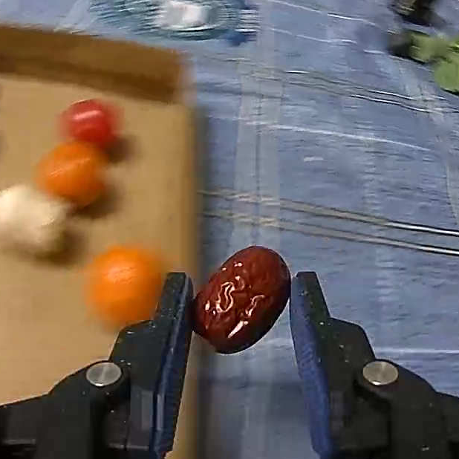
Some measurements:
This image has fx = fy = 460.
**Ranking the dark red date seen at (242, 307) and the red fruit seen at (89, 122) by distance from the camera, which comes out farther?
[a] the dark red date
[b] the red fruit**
b

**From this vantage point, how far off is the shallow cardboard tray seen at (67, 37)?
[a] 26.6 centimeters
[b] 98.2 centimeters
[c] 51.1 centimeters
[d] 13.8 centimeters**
a

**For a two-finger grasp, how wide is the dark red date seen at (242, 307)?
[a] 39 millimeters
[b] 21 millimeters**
b

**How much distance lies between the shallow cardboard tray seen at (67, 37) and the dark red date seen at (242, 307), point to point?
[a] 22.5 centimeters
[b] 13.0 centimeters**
a

